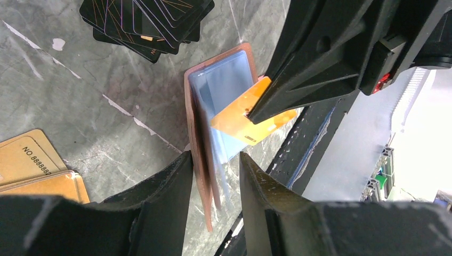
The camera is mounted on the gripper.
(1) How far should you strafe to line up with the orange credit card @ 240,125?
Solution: Right by 18 mm
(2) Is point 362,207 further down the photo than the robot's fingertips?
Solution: Yep
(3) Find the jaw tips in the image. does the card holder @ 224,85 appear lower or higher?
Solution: Higher
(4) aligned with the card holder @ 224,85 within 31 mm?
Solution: Yep
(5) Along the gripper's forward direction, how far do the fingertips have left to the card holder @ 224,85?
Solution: 88 mm
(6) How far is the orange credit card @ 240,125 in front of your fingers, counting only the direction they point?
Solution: 40 mm
